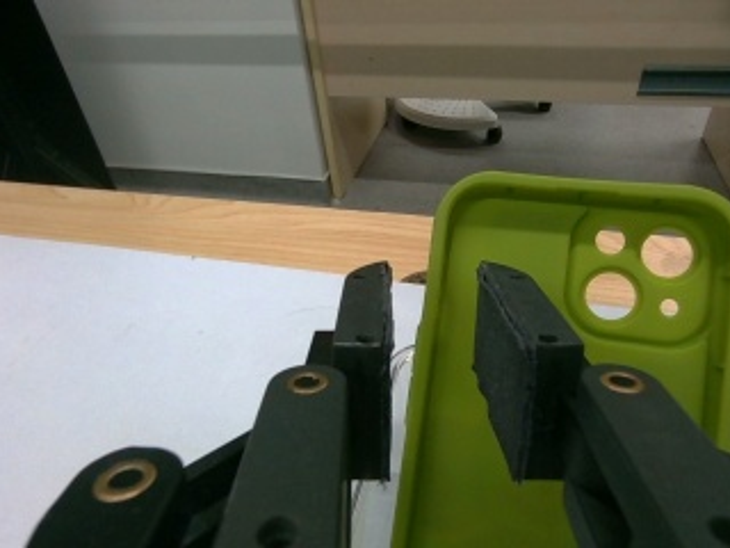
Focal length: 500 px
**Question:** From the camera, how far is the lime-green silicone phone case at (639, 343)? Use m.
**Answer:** Its depth is about 0.120 m.

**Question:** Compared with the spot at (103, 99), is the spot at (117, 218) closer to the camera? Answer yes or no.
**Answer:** Yes.

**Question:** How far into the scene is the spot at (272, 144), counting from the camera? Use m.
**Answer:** About 1.483 m from the camera.

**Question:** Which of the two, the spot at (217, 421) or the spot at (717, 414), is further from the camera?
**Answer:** The spot at (217, 421) is the farther one.

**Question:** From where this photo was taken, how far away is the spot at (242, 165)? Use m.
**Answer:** The depth is 1.565 m.

